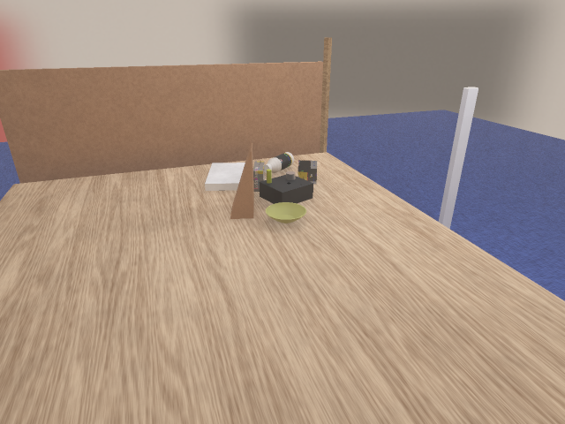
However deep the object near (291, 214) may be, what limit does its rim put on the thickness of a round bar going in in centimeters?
Roughly 10.5 centimetres
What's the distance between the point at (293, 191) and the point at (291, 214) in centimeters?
Roughly 8.7 centimetres
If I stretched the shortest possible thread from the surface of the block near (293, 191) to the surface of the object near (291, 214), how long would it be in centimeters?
Roughly 2.1 centimetres
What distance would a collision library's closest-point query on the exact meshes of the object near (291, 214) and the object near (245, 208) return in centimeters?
Roughly 3.3 centimetres
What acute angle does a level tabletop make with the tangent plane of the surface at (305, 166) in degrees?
Roughly 90 degrees
